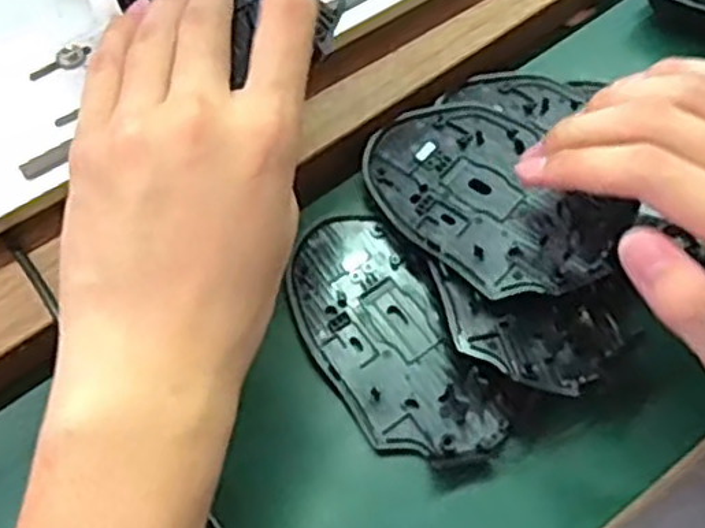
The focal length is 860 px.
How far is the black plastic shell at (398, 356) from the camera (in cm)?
35.7
